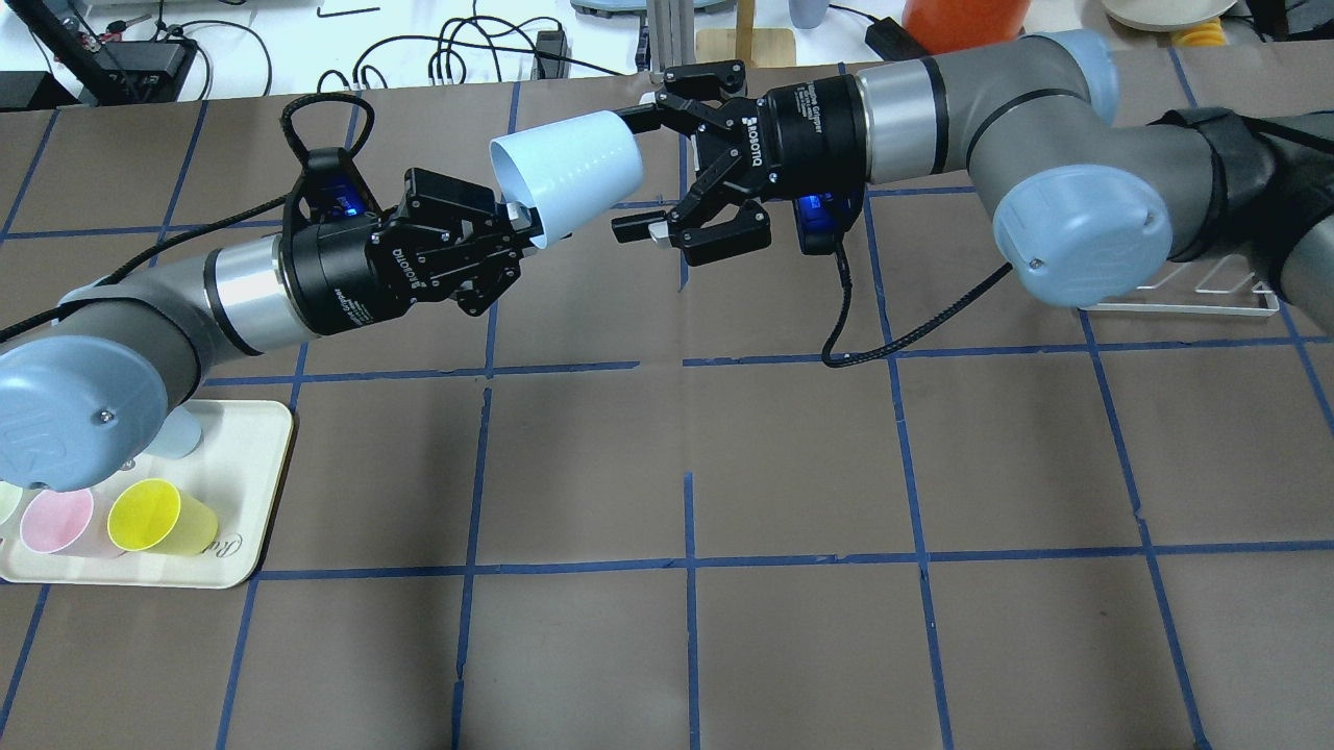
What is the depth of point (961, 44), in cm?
110.5
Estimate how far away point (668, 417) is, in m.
0.859
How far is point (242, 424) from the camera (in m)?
0.878
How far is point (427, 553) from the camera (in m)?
0.803
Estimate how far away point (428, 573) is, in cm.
79.8
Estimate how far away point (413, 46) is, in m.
1.239
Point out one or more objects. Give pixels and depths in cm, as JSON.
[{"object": "yellow plastic cup", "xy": [154, 516], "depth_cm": 80.7}]
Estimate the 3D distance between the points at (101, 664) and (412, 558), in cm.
34.0
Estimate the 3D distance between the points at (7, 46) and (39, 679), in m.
1.169
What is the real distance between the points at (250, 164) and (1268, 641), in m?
1.372
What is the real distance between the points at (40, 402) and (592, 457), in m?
0.535
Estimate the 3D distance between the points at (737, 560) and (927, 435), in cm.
26.2
